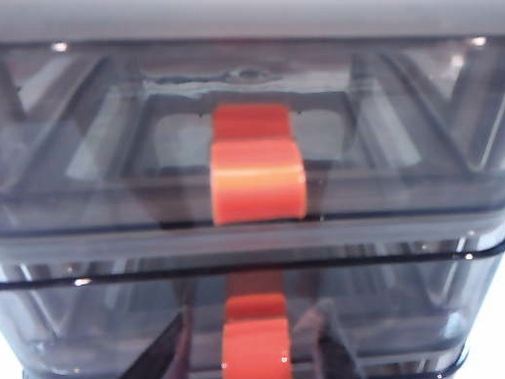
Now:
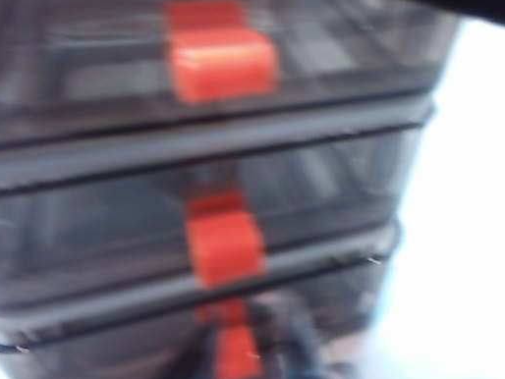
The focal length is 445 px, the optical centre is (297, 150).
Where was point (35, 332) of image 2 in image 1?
out of view
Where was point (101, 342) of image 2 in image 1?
out of view
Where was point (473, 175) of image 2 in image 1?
out of view
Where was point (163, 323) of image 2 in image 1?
out of view
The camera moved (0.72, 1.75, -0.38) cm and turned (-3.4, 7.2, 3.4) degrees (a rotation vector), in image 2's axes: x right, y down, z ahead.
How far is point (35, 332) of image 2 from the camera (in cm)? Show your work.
In image 1: out of view, so can't triangulate
Depth by eye ~ 13.0 cm
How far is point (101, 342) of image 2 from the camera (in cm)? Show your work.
In image 1: out of view, so can't triangulate
Depth by eye ~ 14.1 cm
